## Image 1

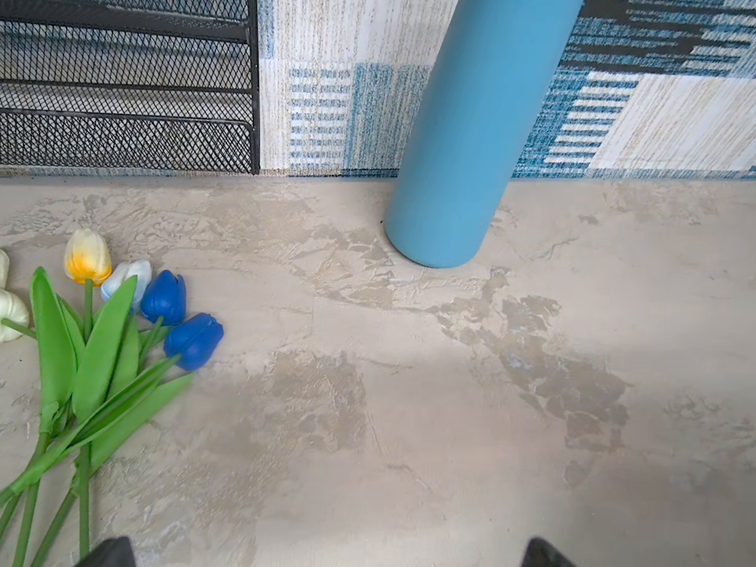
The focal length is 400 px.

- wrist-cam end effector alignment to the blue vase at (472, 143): 4.6in right, then 2.8in up
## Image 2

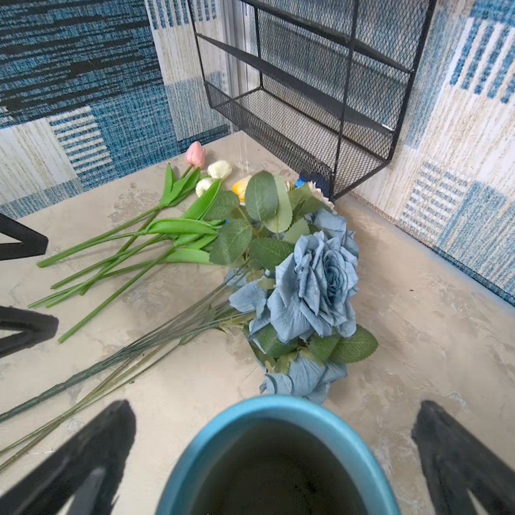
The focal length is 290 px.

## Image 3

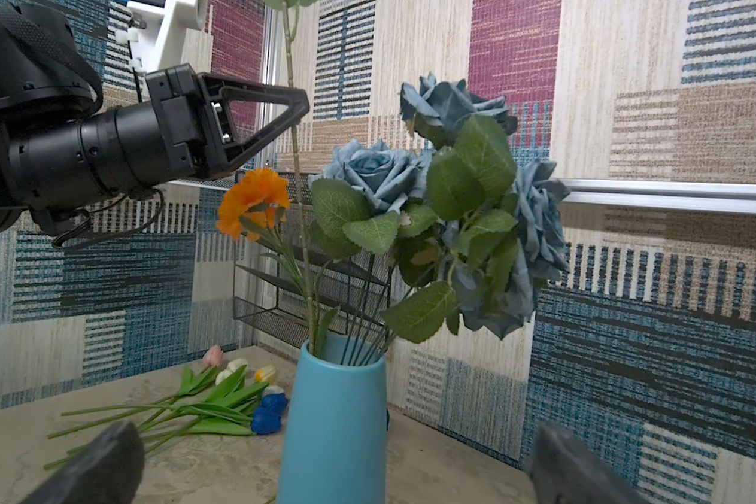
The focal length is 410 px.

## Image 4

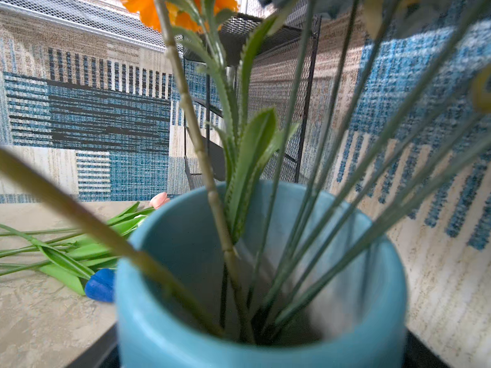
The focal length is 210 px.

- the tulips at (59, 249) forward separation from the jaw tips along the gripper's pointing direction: 6.7in
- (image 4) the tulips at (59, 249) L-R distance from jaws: 11.2in left
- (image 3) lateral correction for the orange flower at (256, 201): Left
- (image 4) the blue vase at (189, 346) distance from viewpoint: 1.6in
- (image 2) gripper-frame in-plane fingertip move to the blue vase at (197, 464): 0.9in left, then 0.4in down
